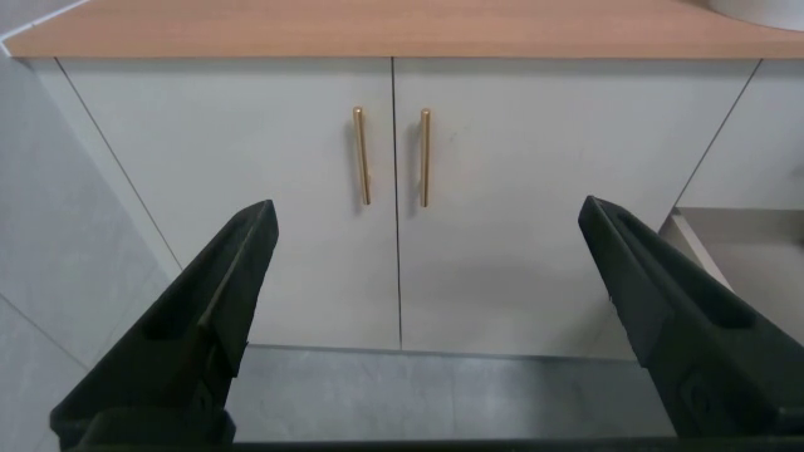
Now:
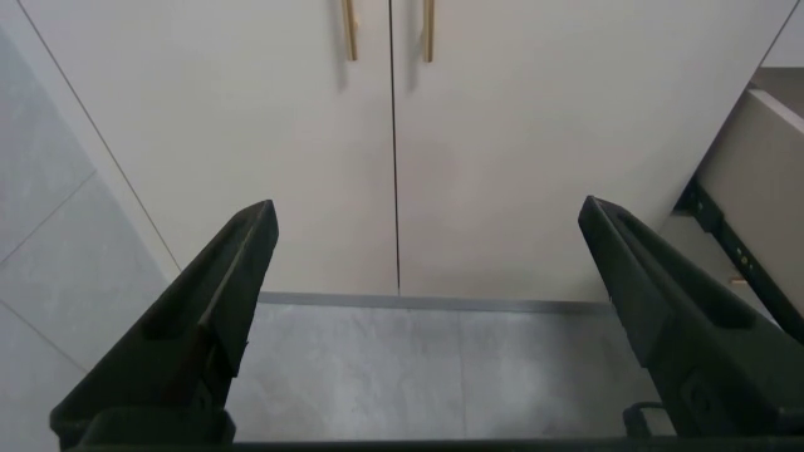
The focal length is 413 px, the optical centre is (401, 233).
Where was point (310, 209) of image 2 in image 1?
[329, 289]
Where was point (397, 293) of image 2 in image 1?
[399, 347]
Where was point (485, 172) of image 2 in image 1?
[470, 267]
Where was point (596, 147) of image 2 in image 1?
[557, 252]
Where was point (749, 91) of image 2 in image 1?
[672, 215]
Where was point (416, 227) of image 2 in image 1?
[415, 303]
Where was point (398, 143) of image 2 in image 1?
[401, 248]
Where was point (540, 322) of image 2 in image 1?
[522, 368]
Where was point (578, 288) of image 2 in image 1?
[556, 343]
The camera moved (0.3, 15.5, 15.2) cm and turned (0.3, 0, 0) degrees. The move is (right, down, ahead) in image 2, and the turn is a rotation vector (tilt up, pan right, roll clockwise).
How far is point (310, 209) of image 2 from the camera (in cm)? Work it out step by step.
Match in image 1: (329, 289)
Lens distortion: small
Corrected for the turn = (329, 289) rotated by (-0.3, 0, 0) degrees = (329, 291)
Disparity in y = 291 - 209 = 82 px
Pixels from centre = 291 - 233 = 58 px
Depth = (focal length × move down - pixels from centre × move ahead) / disparity = (413 × 15.5 - 58 × 15.2) / 82 = (6401.5 - 881.6) / 82 = 5519.9 / 82 = 67.3 cm
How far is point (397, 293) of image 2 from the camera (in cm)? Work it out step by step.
Match in image 1: (399, 347)
Lens distortion: small
Corrected for the turn = (399, 347) rotated by (-0.3, 0, 0) degrees = (399, 349)
Disparity in y = 349 - 293 = 56 px
Pixels from centre = 349 - 233 = 116 px
Depth = (focal length × move down - pixels from centre × move ahead) / disparity = (413 × 15.5 - 116 × 15.2) / 56 = (6401.5 - 1763.2) / 56 = 4638.3 / 56 = 82.8 cm
